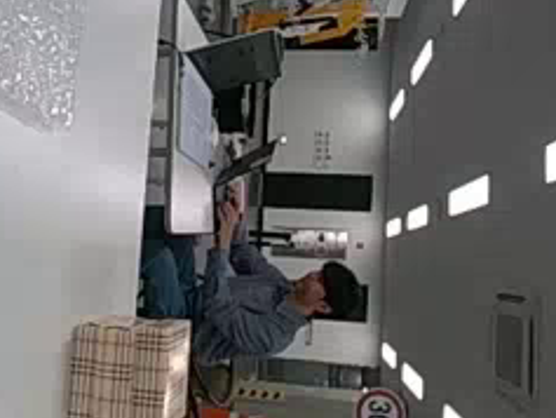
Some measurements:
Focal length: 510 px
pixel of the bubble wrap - (29, 22)
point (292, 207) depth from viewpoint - 826cm
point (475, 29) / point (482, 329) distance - 292cm
